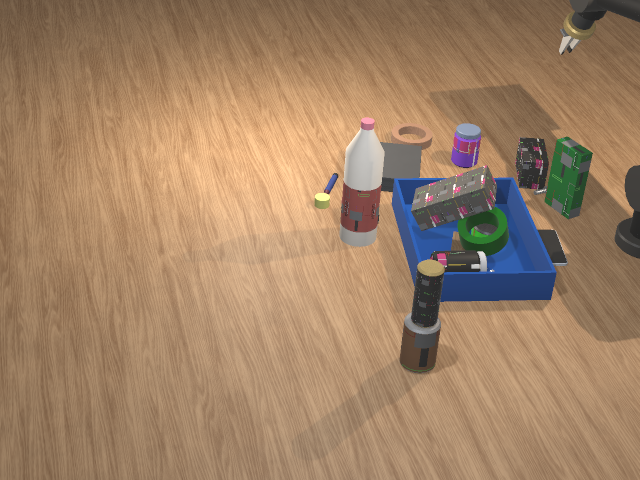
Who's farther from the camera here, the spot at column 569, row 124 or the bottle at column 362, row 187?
The spot at column 569, row 124 is further.

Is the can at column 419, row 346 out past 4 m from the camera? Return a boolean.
false

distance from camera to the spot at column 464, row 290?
I'd say 2.48 m.

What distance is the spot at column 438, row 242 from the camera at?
It's about 2.68 m away.

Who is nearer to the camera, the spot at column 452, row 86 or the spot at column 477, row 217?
The spot at column 477, row 217 is closer.

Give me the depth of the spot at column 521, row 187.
The spot at column 521, row 187 sits about 2.91 m away.

